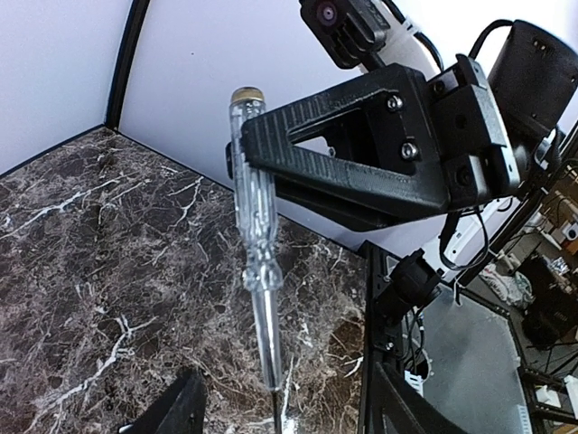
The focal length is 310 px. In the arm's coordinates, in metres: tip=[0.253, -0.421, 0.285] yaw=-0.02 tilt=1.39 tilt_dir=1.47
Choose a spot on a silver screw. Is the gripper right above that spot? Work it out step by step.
Silver screw: at (410, 151)
Where the gripper would land: below the image
Error right in the image ≈ 0.025 m
Error up in the image ≈ 0.065 m
Image right, in the arm's axes = (cos(yaw), sin(yaw)) = (cos(-0.02), sin(-0.02)) = (1.000, -0.020)
Image up, in the arm's axes = (-sin(yaw), cos(yaw)) = (0.020, 1.000)
Move = error right × image right + error up × image up = 0.025 × (1.000, -0.020) + 0.065 × (0.020, 1.000) = (0.026, 0.065) m
Target = tip + move = (0.253, -0.421) + (0.026, 0.065) = (0.279, -0.356) m
Distance to move = √(0.026² + 0.065²) = 0.070 m
Lined up (within 0.02 m)? 0.070 ≥ 0.02, so no
